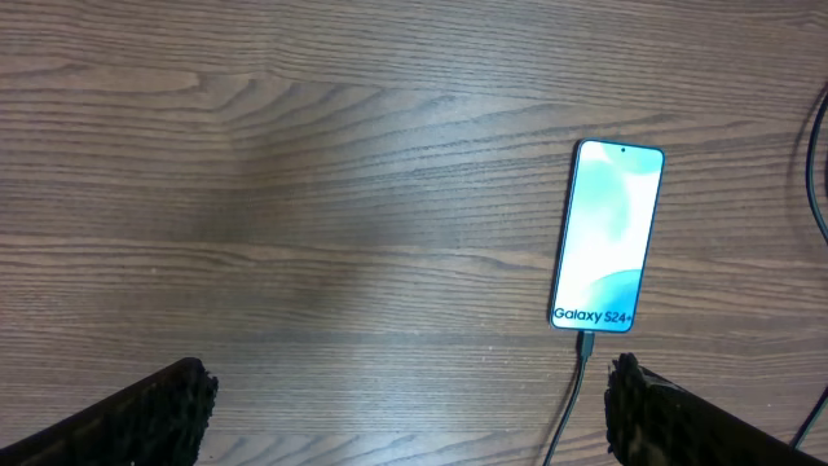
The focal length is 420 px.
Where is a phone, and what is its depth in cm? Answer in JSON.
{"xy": [619, 168], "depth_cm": 33.7}
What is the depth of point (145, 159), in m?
0.303
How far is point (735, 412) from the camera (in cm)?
39.8
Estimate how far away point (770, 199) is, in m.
0.368
